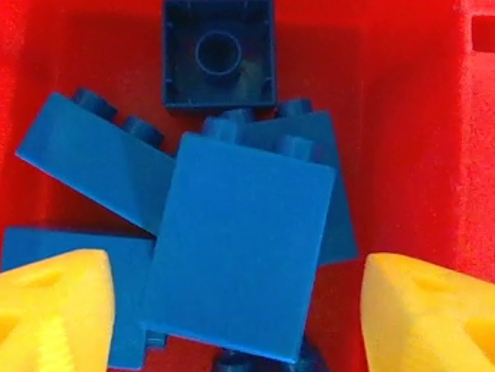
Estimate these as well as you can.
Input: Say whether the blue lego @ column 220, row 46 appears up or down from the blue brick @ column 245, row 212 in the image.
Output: Up.
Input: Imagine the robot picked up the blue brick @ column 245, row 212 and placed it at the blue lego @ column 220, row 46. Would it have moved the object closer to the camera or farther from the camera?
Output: Farther.
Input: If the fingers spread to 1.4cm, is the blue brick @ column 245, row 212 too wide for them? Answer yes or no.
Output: Yes.
